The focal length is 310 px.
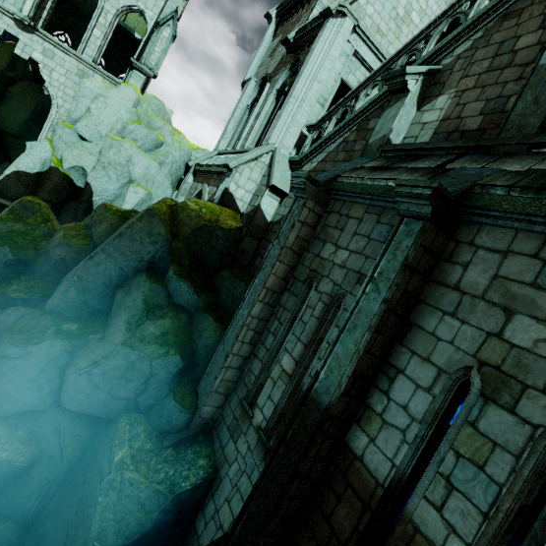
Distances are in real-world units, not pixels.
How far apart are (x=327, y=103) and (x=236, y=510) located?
12.4 m

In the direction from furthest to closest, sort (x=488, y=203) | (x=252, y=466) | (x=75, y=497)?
(x=75, y=497), (x=252, y=466), (x=488, y=203)

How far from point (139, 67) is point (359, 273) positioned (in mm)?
17203

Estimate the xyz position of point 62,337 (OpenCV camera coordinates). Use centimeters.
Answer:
(-459, 140, 699)

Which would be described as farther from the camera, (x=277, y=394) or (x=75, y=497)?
(x=75, y=497)

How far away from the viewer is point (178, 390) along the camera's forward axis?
7360 millimetres

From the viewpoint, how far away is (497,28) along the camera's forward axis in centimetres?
633

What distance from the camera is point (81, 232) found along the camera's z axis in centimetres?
933

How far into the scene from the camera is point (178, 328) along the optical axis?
7.69 metres

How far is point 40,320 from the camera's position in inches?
287

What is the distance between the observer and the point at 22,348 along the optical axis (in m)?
6.76

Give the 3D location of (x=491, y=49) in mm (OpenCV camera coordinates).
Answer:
(4467, -4579, 6258)

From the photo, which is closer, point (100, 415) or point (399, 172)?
point (399, 172)

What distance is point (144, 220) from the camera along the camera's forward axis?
26.3 ft

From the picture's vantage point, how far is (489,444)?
10.8 feet

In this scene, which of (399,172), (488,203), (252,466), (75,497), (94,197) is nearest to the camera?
(488,203)

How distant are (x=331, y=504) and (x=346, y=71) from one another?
43.4ft

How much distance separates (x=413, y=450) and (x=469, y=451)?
2.14 feet

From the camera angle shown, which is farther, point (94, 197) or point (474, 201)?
point (94, 197)

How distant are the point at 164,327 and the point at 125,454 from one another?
262 cm

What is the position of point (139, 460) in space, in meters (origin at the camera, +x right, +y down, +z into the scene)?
(-2.73, 3.82, 6.56)

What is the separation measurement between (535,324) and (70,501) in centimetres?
870

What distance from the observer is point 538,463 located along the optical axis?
298 cm
